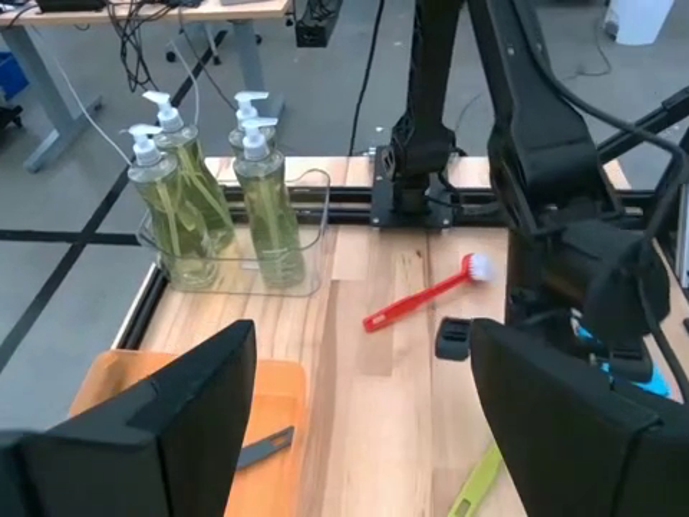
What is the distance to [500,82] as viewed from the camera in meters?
0.380

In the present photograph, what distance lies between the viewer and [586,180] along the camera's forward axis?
1.202 ft

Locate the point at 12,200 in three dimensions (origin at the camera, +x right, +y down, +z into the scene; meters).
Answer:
(-1.669, -0.292, 2.246)

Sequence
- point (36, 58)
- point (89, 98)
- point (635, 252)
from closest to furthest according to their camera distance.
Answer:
point (635, 252) < point (36, 58) < point (89, 98)

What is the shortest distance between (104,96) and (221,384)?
339.3 centimetres

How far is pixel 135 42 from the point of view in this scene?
182.8 centimetres

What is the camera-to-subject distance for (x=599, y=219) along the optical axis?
359mm

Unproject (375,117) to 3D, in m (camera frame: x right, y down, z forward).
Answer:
(0.167, -0.778, 2.575)

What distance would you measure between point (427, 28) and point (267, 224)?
29.6cm

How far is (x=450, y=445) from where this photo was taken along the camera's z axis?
50.8 centimetres

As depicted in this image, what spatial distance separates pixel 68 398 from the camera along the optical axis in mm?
1495

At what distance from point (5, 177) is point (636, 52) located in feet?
12.338

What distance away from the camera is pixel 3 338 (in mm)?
1677

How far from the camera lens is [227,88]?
2878mm

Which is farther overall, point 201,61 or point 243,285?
point 201,61

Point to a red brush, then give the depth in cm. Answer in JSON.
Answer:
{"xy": [429, 293], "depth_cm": 63.2}

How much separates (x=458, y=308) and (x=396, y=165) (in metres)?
0.221

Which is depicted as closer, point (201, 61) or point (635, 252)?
point (635, 252)
